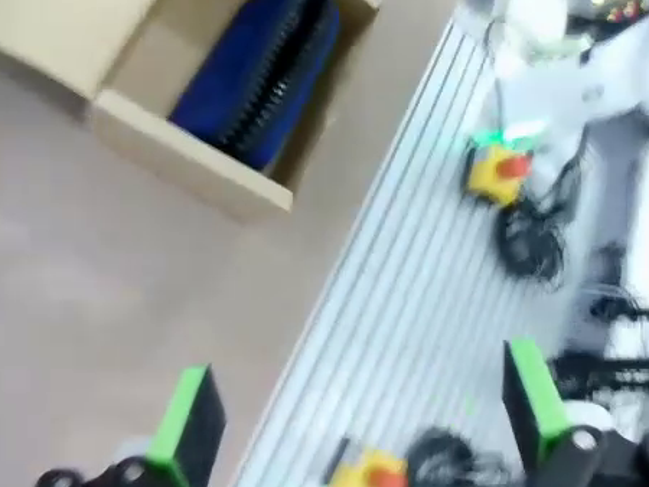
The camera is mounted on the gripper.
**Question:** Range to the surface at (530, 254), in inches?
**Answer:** 34.3 in

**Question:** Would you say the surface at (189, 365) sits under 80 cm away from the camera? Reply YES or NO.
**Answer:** YES

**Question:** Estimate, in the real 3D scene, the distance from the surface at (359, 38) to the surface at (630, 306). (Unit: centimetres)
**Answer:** 80.3 cm

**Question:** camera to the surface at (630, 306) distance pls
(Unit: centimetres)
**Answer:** 92.5 cm

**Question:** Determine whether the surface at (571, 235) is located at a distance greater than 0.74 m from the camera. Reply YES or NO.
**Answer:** YES

